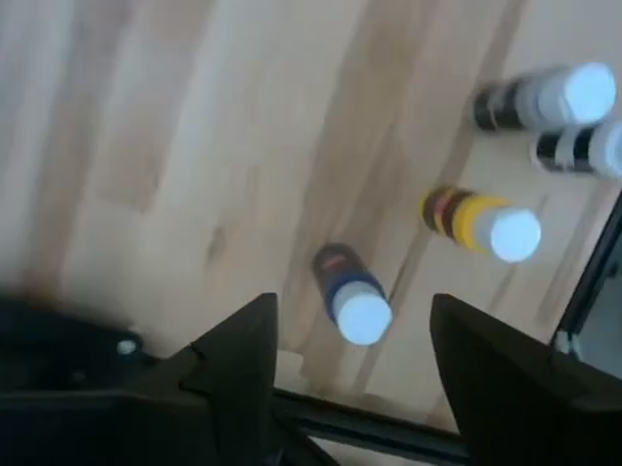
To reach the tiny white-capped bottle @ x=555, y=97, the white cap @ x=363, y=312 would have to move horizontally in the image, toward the right.
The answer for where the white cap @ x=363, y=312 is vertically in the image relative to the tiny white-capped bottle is down.
